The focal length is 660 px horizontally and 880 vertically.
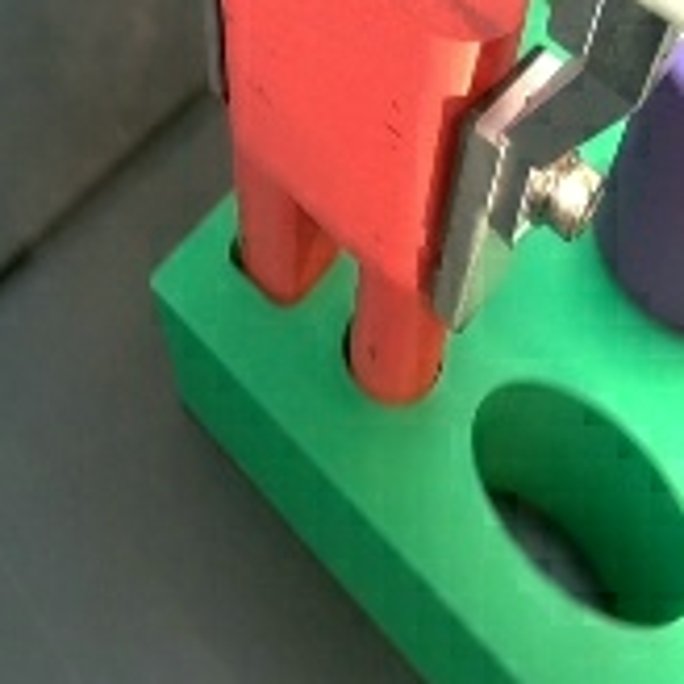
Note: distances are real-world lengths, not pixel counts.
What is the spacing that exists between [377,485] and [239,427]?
0.049 metres

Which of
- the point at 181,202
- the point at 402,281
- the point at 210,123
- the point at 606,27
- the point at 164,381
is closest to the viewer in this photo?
the point at 606,27

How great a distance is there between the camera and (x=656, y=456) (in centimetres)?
16.3

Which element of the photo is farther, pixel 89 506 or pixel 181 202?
pixel 181 202

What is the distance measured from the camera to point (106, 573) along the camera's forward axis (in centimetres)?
19.6

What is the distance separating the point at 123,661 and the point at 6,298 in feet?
0.380

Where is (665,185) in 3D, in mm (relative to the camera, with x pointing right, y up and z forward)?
(76, 28, 156)

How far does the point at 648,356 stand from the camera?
0.175 meters

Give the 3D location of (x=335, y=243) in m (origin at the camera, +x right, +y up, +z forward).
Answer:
(-0.002, 0.021, 0.185)

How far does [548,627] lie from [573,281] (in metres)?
0.074

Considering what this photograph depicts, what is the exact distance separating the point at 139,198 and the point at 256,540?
12.2 centimetres

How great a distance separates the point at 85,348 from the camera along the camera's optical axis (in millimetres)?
230

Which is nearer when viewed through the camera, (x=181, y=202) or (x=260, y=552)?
(x=260, y=552)

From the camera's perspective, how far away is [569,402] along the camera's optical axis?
6.78 inches

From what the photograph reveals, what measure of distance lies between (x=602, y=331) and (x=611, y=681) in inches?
2.68

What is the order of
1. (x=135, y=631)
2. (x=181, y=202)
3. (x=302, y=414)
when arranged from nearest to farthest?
(x=302, y=414), (x=135, y=631), (x=181, y=202)

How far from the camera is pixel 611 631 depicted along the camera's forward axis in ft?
0.474

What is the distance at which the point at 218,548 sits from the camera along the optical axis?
0.658 ft

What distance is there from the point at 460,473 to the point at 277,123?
0.075 metres

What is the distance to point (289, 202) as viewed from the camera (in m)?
0.162

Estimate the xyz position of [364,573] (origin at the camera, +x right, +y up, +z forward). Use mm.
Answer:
(6, -45, 174)

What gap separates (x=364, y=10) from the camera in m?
0.113

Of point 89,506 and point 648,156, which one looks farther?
point 89,506
